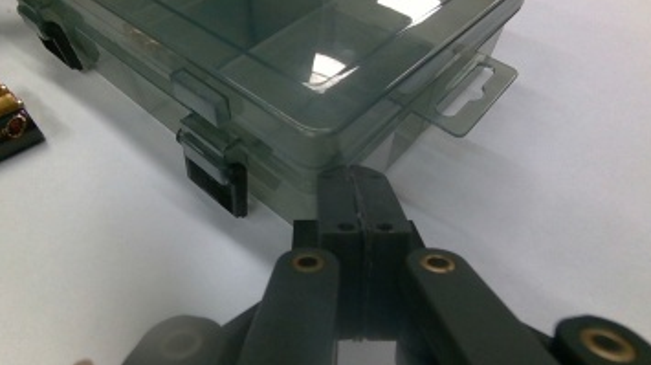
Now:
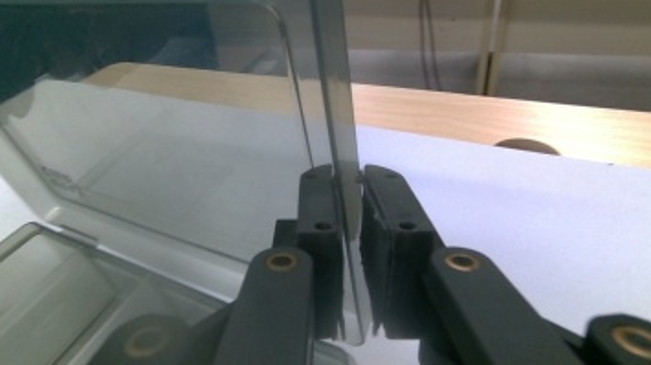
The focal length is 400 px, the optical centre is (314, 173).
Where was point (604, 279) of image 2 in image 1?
out of view
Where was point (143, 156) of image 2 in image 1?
out of view
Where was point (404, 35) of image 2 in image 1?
out of view
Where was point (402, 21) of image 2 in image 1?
out of view
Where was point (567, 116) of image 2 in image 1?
out of view
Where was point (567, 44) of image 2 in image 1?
out of view
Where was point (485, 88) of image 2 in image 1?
hidden
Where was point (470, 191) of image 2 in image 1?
out of view
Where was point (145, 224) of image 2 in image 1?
out of view
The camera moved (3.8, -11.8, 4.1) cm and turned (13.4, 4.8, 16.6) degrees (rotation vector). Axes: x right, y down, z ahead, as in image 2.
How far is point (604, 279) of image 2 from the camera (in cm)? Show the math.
Same point in image 1: out of view, so can't triangulate
Depth ≈ 19.0 cm
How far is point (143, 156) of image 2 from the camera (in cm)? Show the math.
Same point in image 1: out of view, so can't triangulate
Depth ≈ 17.2 cm
